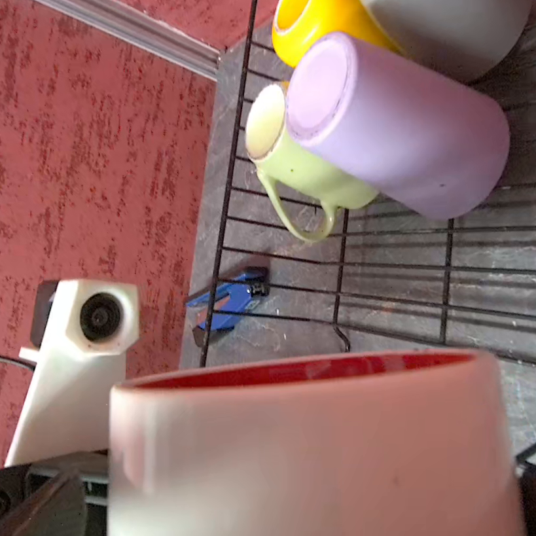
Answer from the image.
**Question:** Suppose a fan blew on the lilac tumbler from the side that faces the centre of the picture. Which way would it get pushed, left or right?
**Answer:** Right

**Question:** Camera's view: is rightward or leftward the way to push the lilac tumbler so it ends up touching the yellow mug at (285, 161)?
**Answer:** Leftward

